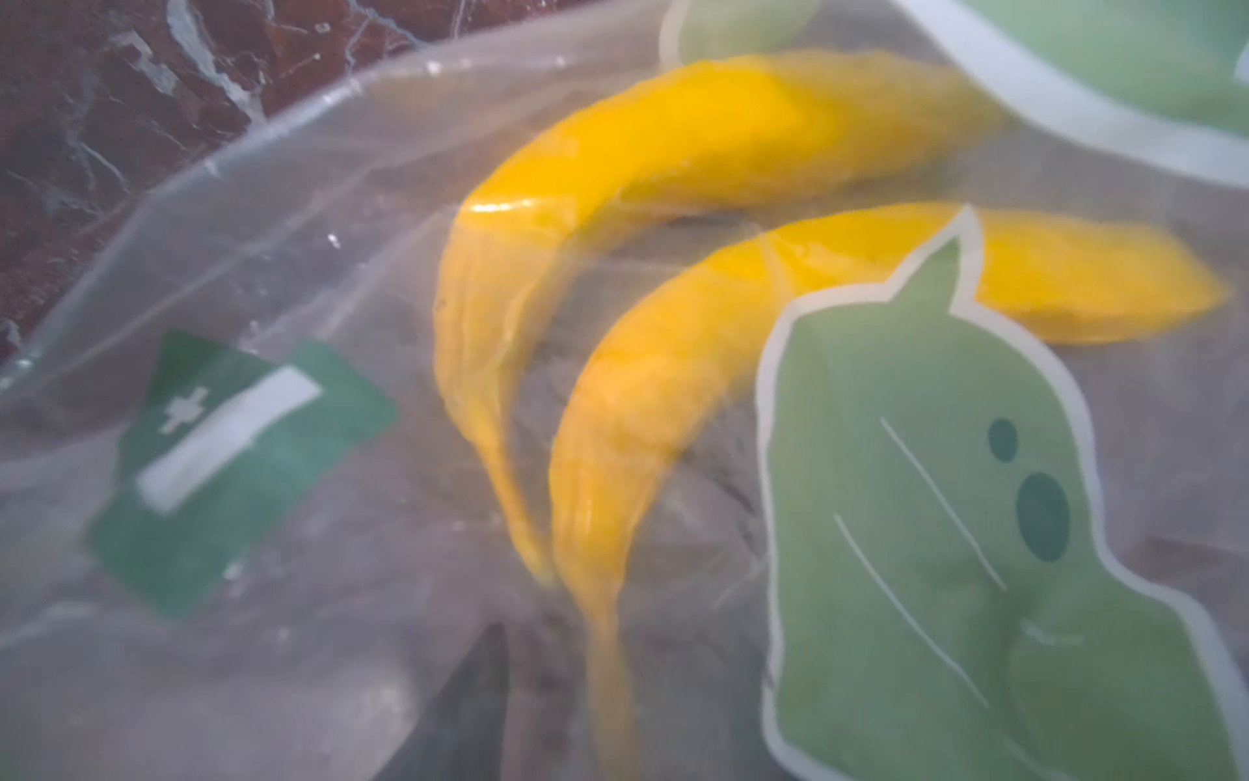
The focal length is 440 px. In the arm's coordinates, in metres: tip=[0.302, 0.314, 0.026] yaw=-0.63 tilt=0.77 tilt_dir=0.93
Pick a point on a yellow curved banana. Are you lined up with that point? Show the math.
Yellow curved banana: pixel (1090, 283)
Spot straight below the gripper: (612, 630)
Error right in the picture ≈ 0.122 m
Error up in the picture ≈ 0.079 m
Picture right, in the arm's axes = (cos(yaw), sin(yaw)) = (cos(-0.63), sin(-0.63)) = (0.808, -0.589)
Picture up, in the arm's axes = (-sin(yaw), cos(yaw)) = (0.589, 0.808)
Move = error right * picture right + error up * picture up = 0.122 * (0.808, -0.589) + 0.079 * (0.589, 0.808) = (0.145, -0.008) m
Goal = tip + move = (0.302, 0.314) + (0.145, -0.008) = (0.447, 0.306) m
Length of the move = sqrt(0.145^2 + (-0.008)^2) = 0.145 m
Lined up (within 0.02 m)? 0.145 >= 0.02, so no
